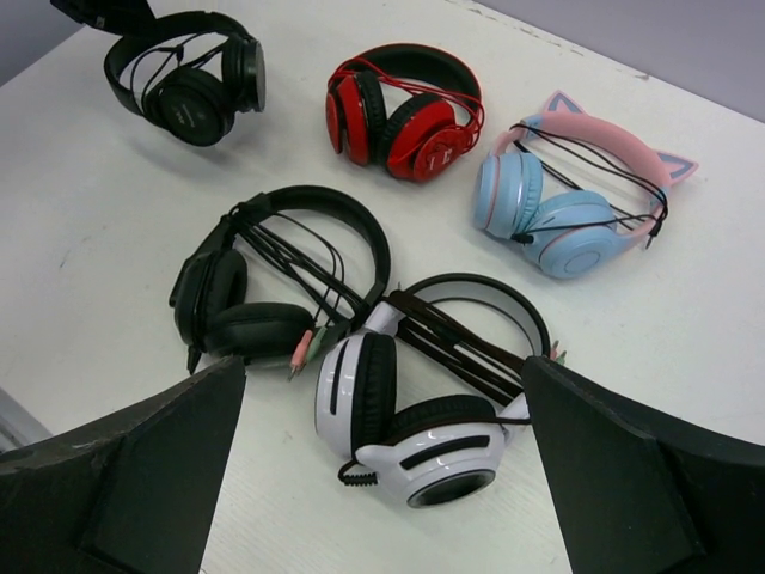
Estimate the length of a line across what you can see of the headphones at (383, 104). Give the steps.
Physical size ≈ 16.2 cm
Opposite edges: (327, 89), (479, 130)
Size in the image = √((479 - 327)² + (130 - 89)²) = 157 px
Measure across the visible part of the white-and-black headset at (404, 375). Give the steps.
Physical size ≈ 14.6 cm
Opposite edges: (335, 348), (524, 423)
Size in the image = √((524 - 335)² + (423 - 348)²) = 203 px
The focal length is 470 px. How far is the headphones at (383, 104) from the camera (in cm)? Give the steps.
Depth = focal length · physical size / size in the image = 470 · 16.2 / 157 = 48.5 cm
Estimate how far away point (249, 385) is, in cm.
41.9
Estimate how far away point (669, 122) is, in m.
0.539
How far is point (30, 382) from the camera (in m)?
0.423
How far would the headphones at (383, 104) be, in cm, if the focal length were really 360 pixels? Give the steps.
Depth = focal length · physical size / size in the image = 360 · 16.2 / 157 = 37.1 cm
